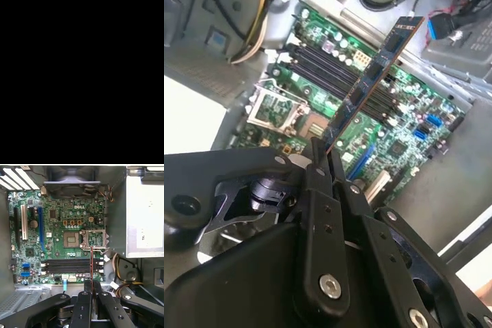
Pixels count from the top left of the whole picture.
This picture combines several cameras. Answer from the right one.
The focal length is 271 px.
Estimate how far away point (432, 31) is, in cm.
28.2
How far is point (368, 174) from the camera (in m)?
0.393
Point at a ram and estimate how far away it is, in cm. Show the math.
Location: (371, 82)
Endpoints: (324, 140), (413, 17)
Span in the image = √((413 − 324)² + (140 − 17)²) = 152 px
Actual span ≈ 8.1 cm
Depth = focal length × actual span ÷ span in the image = 271 × 8.1 ÷ 152 = 14.4 cm
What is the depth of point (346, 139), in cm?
36.8
